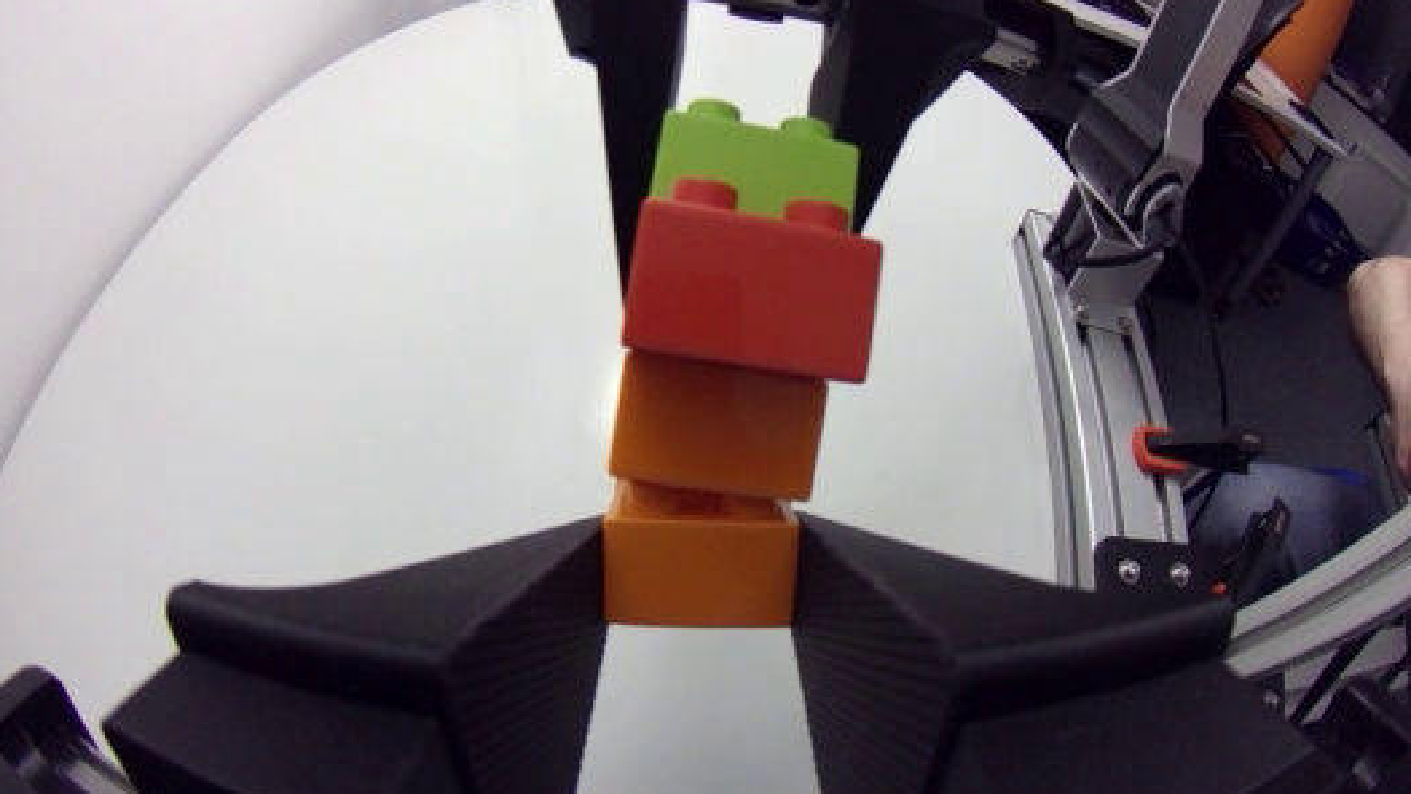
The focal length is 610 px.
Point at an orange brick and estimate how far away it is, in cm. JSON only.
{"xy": [720, 422], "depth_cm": 9.0}
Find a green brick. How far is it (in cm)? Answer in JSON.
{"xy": [787, 164], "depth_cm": 9.2}
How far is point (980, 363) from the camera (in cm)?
37.5
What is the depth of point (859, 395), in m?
0.359
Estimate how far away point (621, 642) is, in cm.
27.1
